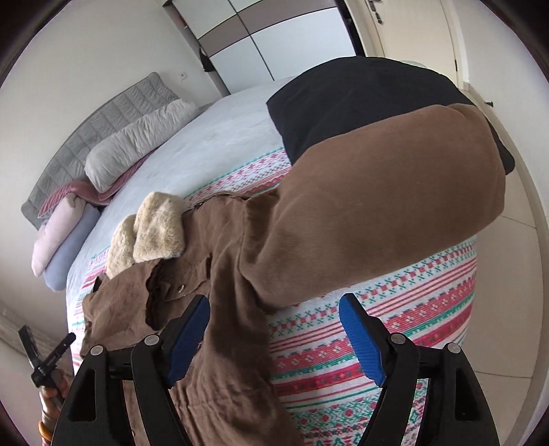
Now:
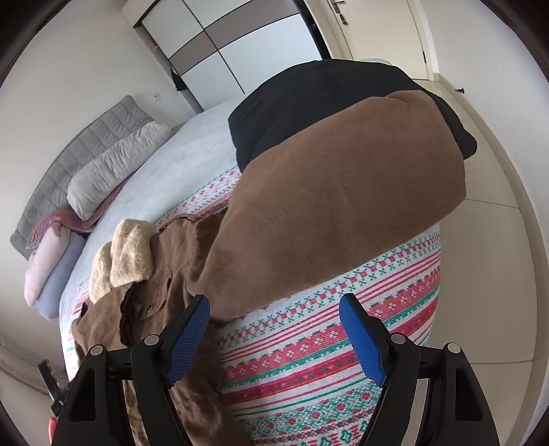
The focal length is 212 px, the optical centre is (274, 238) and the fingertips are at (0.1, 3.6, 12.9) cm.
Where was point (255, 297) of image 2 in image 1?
[320, 284]
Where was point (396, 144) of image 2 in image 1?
[457, 153]
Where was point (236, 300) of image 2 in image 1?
[299, 286]
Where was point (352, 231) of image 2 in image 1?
[418, 227]
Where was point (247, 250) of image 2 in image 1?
[318, 235]
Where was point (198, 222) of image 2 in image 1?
[247, 201]
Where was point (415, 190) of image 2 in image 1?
[470, 197]
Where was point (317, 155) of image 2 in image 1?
[393, 150]
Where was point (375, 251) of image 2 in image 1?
[433, 250]
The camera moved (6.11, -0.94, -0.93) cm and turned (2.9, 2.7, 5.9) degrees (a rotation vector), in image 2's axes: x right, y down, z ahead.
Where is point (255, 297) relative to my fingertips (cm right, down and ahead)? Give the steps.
In image 1: (320, 284)
Lens distortion: small
With the camera's turn undone = (320, 284) rotated by (-2.9, -2.7, -5.9) degrees = (315, 290)
Parallax in x = 315 - 255 = 60 px
Pixels from centre = 315 - 274 = 41 px
Depth = (focal length × move right - pixels from centre × move ahead) / parallax = (212 × 6.11 - 41 × (-0.93)) / 60 = (1295.32 - (-38.13)) / 60 = 1333.45 / 60 = 22.2 cm
Right of the camera = (x - centre x) × depth / focal length = (255 - 274) × 22.2 / 212 = -2.0 cm
Down from the camera = (y - centre y) × depth / focal length = (297 - 238) × 22.2 / 212 = 6.2 cm
Offset = (right, down, depth) - fingertips = (-2.0, 6.2, 22.2) - (0.1, 3.6, 12.9) = (-2.1, 2.6, 9.3) cm
Between the fingers? no
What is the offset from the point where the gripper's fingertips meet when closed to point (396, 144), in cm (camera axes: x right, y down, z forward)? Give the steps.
In image 1: (457, 153)
Lens distortion: too large to triangulate
Estimated depth ≈ 17.7 cm
Right of the camera ≈ 12.6 cm
Down from the camera ≈ -9.8 cm
Offset = (right, down, depth) - fingertips = (12.6, -9.8, 17.7) - (0.1, 3.6, 12.9) = (12.5, -13.4, 4.8) cm
Between the fingers? no
